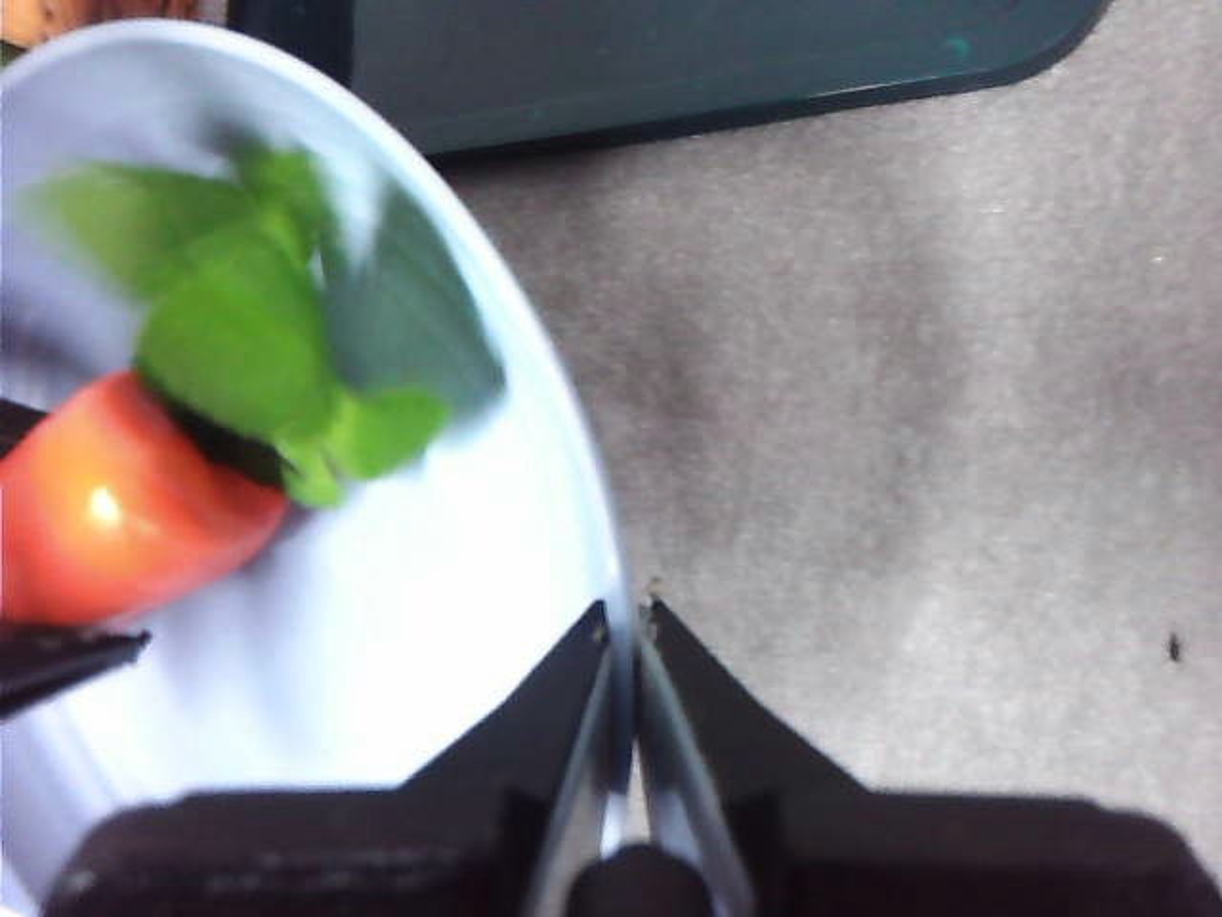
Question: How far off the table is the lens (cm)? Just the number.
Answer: 21.1

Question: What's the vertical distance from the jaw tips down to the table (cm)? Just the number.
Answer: 9.8

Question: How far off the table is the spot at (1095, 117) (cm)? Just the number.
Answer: 0.0

